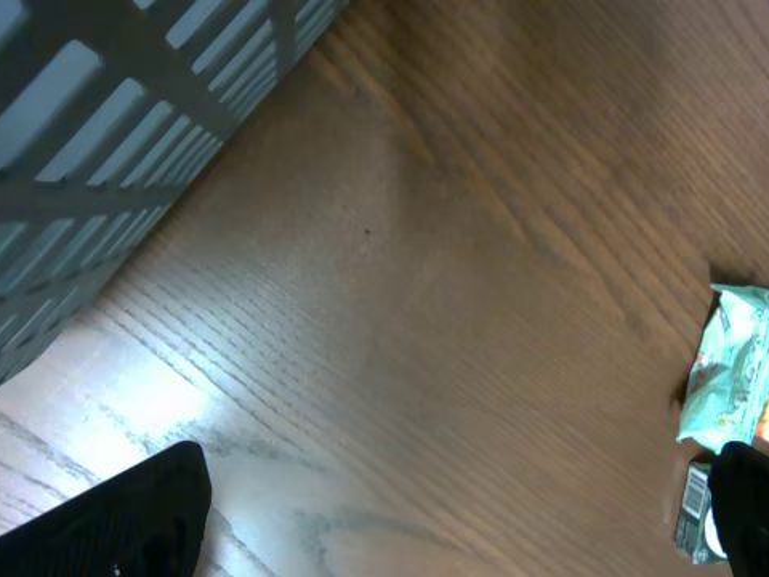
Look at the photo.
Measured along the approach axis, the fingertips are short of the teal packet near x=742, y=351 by 8.3 inches.
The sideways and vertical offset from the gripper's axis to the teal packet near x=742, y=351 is 7.3 inches to the right and 4.3 inches down.
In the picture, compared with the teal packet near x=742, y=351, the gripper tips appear lower.
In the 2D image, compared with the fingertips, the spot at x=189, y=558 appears lower.
